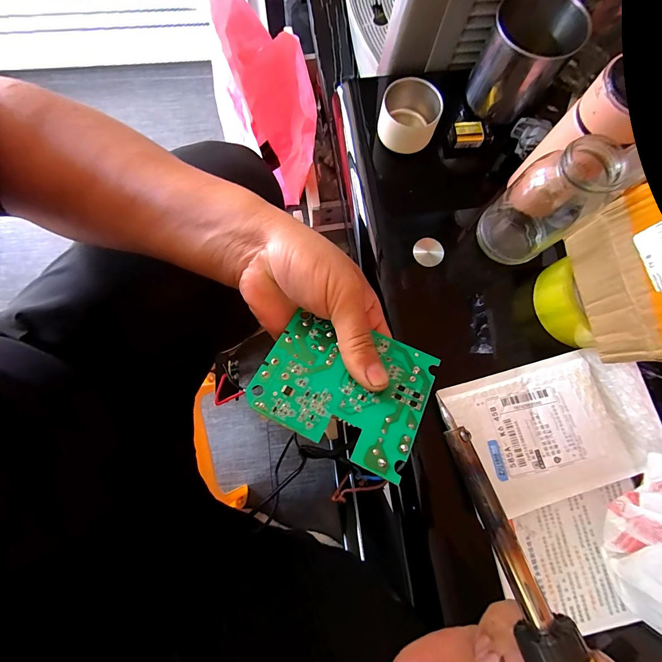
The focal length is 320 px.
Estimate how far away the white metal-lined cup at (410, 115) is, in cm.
37.0
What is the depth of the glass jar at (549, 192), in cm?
31.1
